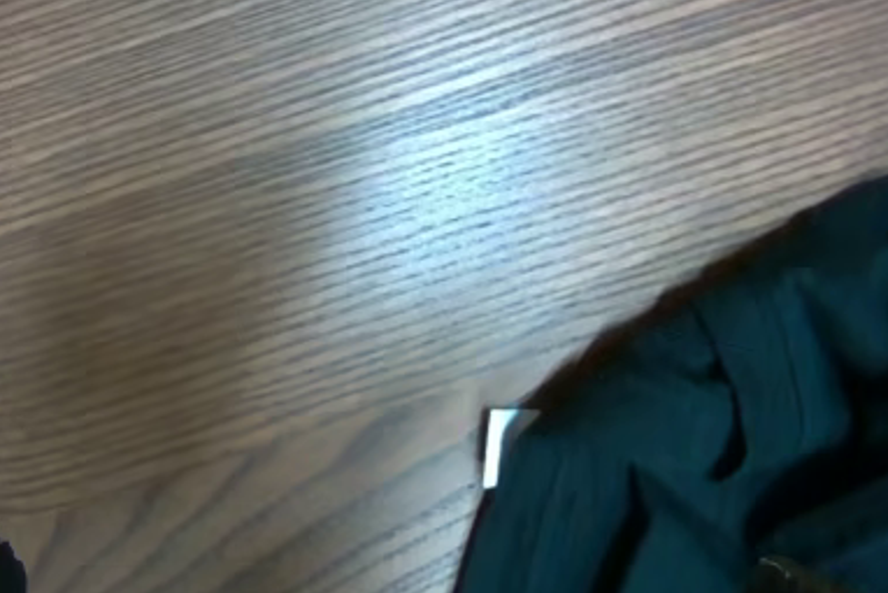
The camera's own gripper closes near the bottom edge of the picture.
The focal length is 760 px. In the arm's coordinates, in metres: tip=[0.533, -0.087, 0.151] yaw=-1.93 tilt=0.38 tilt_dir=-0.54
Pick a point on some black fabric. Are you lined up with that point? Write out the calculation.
Black fabric: pixel (861, 417)
Where the gripper would land: (349, 378)
Error right in the image ≈ 0.159 m
Error up in the image ≈ -0.008 m
Image right, in the arm's axes = (cos(yaw), sin(yaw)) = (cos(-1.93), sin(-1.93)) = (-0.352, -0.936)
Image up, in the arm's axes = (-sin(yaw), cos(yaw)) = (0.936, -0.352)
Move = error right × image right + error up × image up = 0.159 × (-0.352, -0.936) + (-0.008) × (0.936, -0.352) = (-0.063, -0.146) m
Target = tip + move = (0.533, -0.087) + (-0.063, -0.146) = (0.470, -0.233) m
Length of the move = √((-0.063)² + (-0.146)²) = 0.159 m
Lined up (within 0.02 m)? 0.159 ≥ 0.02, so no
